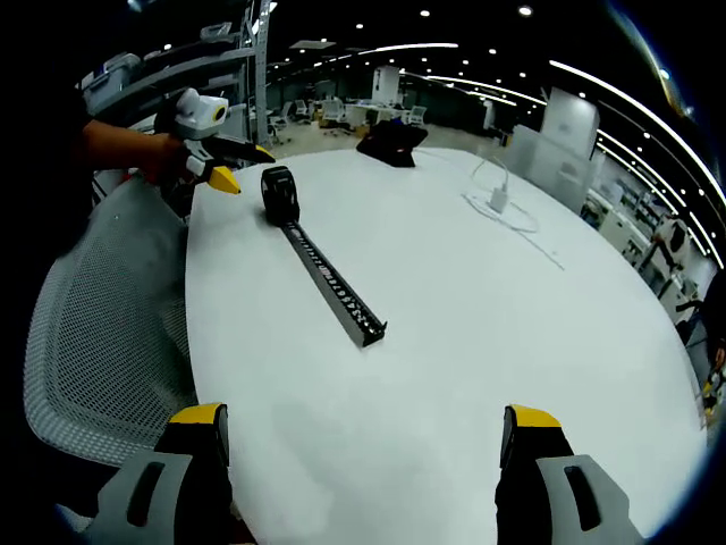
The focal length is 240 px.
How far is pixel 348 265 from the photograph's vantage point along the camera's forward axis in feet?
0.97

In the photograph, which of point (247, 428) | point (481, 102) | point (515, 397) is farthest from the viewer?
point (481, 102)

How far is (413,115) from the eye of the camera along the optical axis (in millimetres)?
3577

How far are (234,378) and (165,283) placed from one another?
20.7 centimetres

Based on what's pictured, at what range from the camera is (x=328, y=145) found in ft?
9.59

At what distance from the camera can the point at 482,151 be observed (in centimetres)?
332.1

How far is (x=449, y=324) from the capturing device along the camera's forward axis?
24.3 centimetres

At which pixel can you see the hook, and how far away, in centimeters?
(369, 332), 21.7 centimeters

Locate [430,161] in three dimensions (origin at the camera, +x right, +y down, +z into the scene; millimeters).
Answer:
(195, -380, 634)

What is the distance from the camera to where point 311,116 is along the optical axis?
3756 millimetres

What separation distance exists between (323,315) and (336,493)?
6.63 inches

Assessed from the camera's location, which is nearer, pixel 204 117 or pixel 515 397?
pixel 515 397

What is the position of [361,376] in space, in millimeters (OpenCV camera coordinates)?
(-4, 77, 199)

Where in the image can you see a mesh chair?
(103, 329)

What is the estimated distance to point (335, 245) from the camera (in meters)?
0.32

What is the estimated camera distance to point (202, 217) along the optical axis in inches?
14.83

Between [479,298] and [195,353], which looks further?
[479,298]

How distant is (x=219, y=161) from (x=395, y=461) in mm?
387

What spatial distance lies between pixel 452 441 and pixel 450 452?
0.01 metres
